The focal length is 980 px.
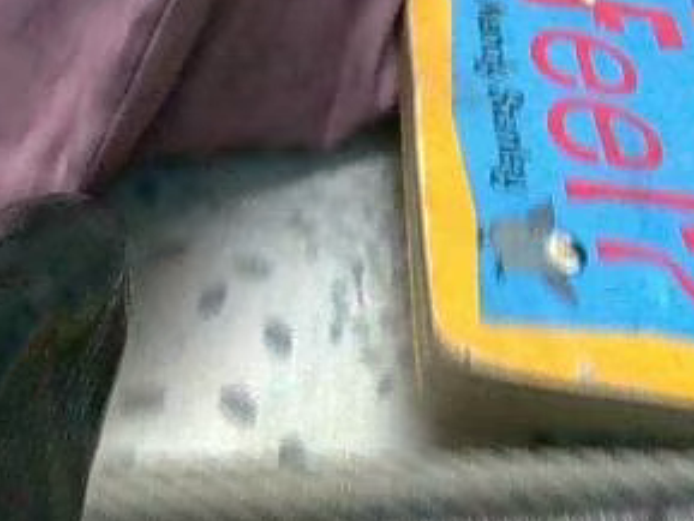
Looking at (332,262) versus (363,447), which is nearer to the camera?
(363,447)

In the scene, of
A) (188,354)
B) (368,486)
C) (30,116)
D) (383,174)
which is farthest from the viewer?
(383,174)

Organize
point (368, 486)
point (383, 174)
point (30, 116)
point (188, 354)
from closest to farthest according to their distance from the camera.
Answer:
point (30, 116) → point (368, 486) → point (188, 354) → point (383, 174)

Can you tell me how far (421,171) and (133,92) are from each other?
65 mm

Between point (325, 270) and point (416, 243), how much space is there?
2.9 cm

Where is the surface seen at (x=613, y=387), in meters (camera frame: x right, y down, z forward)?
(0.044, 0.021, 0.162)

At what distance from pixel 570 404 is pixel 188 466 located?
0.064 m

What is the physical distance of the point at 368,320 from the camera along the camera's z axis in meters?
0.196

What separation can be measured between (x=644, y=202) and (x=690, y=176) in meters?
0.017

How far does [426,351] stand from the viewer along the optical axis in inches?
6.52

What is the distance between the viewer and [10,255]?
0.083 m

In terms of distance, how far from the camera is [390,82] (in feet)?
0.717

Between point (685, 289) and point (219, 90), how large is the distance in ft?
0.321

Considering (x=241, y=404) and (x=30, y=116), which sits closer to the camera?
(x=30, y=116)

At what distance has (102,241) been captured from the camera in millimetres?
93

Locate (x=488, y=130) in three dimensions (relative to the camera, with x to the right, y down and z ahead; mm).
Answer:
(29, -27, 202)

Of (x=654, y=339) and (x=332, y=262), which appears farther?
(x=332, y=262)

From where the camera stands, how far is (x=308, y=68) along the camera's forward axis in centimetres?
20.2

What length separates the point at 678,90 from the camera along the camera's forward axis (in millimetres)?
229

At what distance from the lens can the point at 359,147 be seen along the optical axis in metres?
0.226

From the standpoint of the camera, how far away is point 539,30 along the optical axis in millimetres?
231

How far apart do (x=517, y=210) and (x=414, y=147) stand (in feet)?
0.080

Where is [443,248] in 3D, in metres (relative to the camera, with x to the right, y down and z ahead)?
(0.017, -0.002, 0.176)
